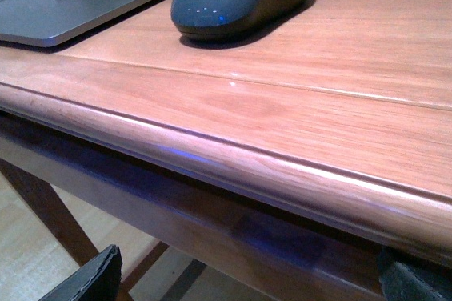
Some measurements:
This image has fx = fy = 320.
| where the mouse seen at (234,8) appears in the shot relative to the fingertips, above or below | above |
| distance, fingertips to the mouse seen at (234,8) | 14 cm |
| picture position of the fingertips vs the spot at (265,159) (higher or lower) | lower |
